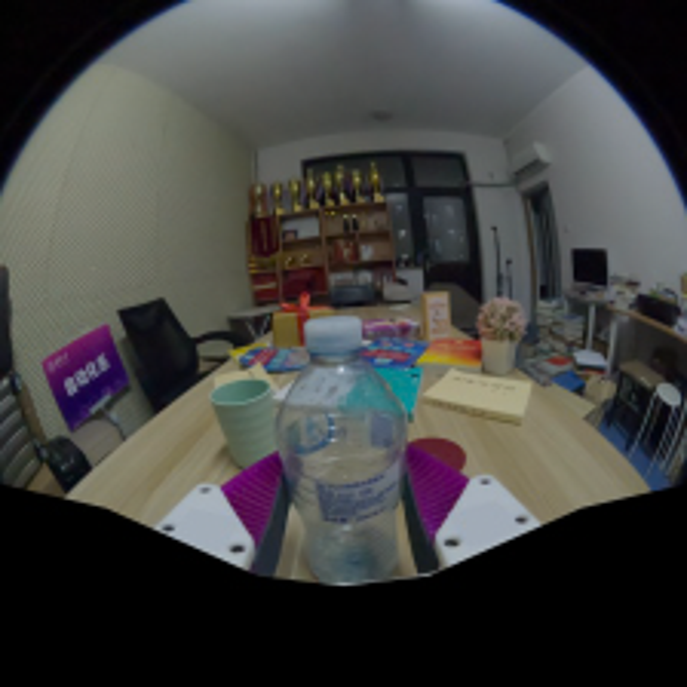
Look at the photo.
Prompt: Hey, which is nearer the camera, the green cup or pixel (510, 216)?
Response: green cup

